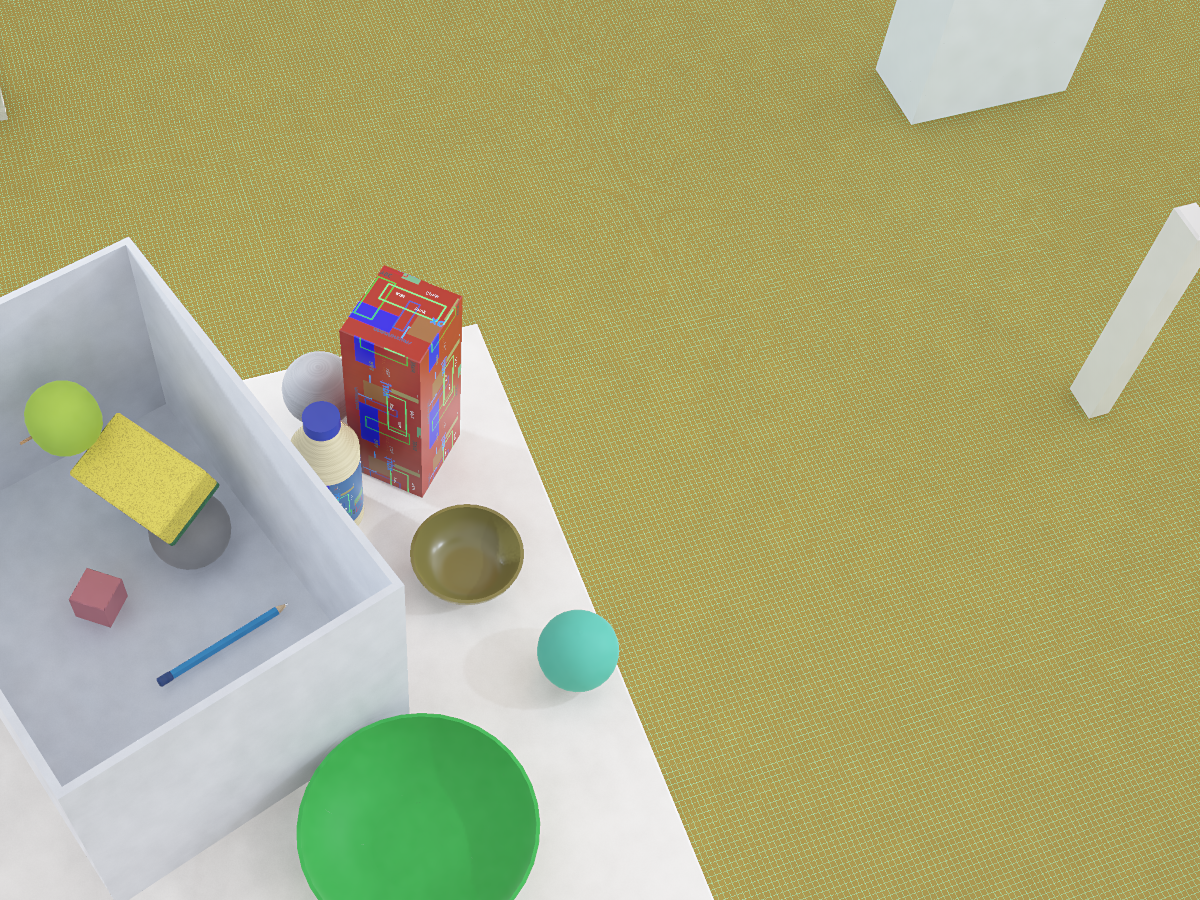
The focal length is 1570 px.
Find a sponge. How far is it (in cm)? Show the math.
Location: (145, 479)
Opposite edges: (94, 443), (197, 514)
Span in the image = √((197 − 94)² + (514 − 443)²) = 125 px
Physical span ≈ 10.1 cm
Distance from the camera = focal length × physical span ÷ span in the image = 1570 × 10.1 ÷ 125 = 126.9 cm
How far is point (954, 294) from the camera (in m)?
2.75
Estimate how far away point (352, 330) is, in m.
1.22
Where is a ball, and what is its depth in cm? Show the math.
Location: (578, 650)
Opposite edges: (537, 651), (618, 651)
Span in the image = 618 − 537 = 81 px
Physical span ≈ 6.5 cm
Distance from the camera = focal length × physical span ÷ span in the image = 1570 × 6.5 ÷ 81 = 126.0 cm
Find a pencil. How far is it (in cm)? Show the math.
Location: (219, 645)
Opposite edges: (158, 683), (287, 603)
Span in the image = √((287 − 158)² + (683 − 603)²) = 152 px
Physical span ≈ 12.0 cm
Distance from the camera = focal length × physical span ÷ span in the image = 1570 × 12.0 ÷ 152 = 123.9 cm
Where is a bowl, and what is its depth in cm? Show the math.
Location: (467, 554)
Opposite edges: (410, 554), (523, 554)
Span in the image = 523 − 410 = 113 px
Physical span ≈ 9.5 cm
Distance from the camera = focal length × physical span ÷ span in the image = 1570 × 9.5 ÷ 113 = 132.0 cm
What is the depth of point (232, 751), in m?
1.09
